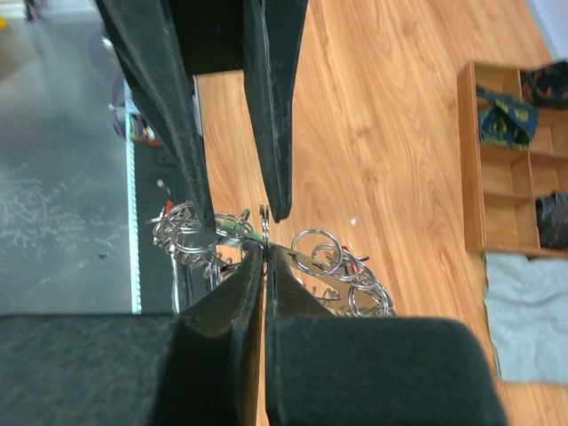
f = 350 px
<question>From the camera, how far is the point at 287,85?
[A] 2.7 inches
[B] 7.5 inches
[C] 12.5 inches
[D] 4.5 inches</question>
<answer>D</answer>
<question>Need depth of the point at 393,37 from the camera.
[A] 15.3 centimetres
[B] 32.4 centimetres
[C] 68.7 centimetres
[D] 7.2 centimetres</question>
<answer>C</answer>
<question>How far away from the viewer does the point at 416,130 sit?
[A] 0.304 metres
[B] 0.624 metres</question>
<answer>B</answer>
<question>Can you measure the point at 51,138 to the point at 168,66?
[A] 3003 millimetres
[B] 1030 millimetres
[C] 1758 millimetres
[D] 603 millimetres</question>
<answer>D</answer>
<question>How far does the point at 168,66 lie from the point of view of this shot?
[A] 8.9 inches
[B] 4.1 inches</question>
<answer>B</answer>
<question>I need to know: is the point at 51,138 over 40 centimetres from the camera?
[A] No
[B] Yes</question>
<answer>B</answer>
